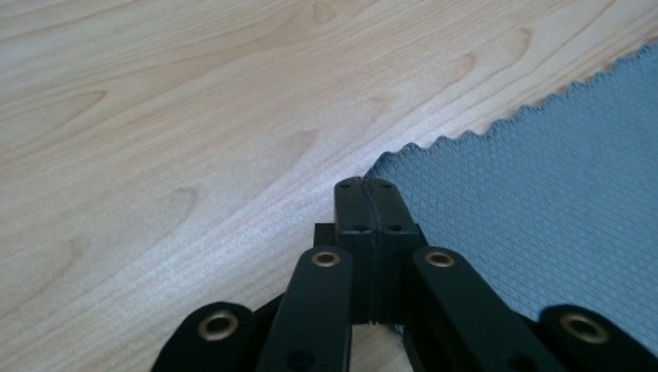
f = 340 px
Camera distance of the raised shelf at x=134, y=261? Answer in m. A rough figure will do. I don't see a raised shelf.
